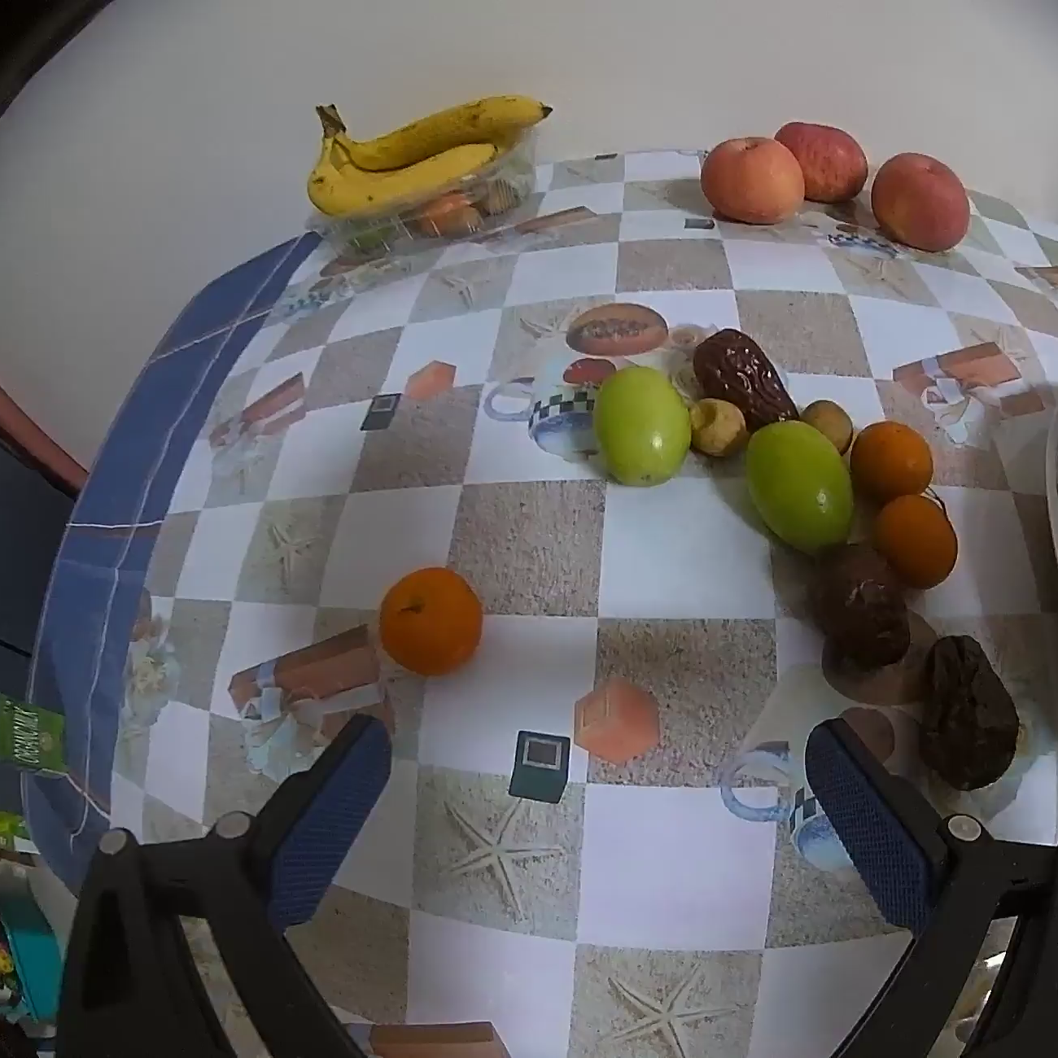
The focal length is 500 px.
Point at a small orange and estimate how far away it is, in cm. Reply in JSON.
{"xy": [429, 626], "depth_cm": 16.4}
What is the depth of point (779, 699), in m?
0.165
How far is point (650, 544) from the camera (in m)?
0.195
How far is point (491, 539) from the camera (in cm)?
20.7
